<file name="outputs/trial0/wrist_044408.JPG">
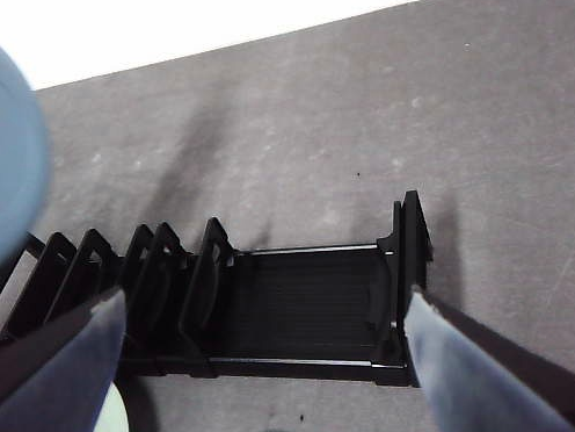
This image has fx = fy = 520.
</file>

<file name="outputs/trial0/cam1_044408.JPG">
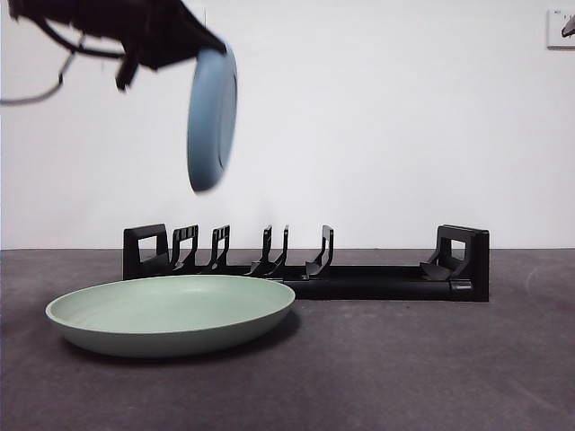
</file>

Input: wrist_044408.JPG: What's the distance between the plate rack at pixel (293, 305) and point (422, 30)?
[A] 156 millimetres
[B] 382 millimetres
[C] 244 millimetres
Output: B
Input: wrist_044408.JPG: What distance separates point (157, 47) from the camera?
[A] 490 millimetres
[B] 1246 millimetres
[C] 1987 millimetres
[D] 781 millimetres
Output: D
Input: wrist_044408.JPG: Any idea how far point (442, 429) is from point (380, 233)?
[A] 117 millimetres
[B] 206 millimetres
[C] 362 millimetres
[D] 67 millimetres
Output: C
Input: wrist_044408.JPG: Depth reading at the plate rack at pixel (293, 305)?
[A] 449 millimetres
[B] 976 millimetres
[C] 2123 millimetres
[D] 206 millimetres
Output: A
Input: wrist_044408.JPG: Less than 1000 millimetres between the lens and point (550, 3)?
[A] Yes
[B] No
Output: A
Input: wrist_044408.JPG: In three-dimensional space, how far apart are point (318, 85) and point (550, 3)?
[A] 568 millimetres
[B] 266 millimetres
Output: B
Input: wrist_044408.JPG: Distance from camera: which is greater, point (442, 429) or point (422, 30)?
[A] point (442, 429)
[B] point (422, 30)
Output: B
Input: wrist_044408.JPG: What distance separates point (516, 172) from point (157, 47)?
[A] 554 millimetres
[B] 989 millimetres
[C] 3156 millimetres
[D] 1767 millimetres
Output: A
